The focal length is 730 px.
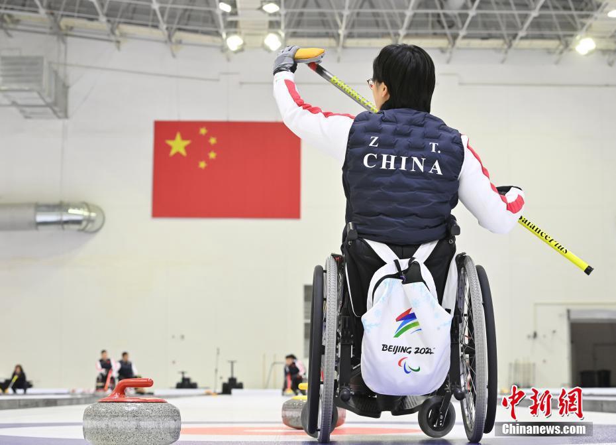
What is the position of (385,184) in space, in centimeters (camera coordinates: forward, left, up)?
(293, -31, 15)

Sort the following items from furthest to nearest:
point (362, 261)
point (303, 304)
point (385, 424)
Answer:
point (303, 304) > point (385, 424) > point (362, 261)

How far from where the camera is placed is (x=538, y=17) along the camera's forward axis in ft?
71.9

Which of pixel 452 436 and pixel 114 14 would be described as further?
pixel 114 14

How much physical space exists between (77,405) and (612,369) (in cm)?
1572

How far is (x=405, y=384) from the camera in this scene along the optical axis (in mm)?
2764

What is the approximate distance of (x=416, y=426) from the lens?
455 centimetres

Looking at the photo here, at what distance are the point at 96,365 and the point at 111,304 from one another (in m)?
1.74

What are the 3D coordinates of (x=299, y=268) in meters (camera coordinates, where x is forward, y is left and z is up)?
(21.03, 0.24, -1.33)

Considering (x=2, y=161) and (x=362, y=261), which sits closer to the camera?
(x=362, y=261)

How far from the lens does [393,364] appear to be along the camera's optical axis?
275 cm

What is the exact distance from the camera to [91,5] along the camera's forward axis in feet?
72.6

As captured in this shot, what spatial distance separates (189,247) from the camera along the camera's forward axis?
21.0 meters

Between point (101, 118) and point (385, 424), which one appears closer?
point (385, 424)

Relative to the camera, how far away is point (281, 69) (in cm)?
338

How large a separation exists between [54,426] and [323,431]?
2.69m

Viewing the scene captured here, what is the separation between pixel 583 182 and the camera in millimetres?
21609

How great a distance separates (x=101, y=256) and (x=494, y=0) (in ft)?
44.2

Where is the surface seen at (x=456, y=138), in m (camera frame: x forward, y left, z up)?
(3.05, -0.62, 0.35)

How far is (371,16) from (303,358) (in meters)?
10.4

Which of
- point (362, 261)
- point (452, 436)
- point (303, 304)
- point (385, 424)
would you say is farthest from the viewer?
point (303, 304)

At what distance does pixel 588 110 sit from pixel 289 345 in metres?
11.5

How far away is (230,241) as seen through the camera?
21047 mm
